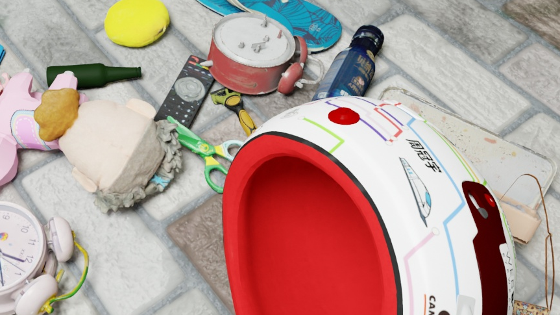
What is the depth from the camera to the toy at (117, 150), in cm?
67.6
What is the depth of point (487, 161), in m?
0.635
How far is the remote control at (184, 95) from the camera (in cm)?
77.4
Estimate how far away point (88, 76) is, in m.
0.775
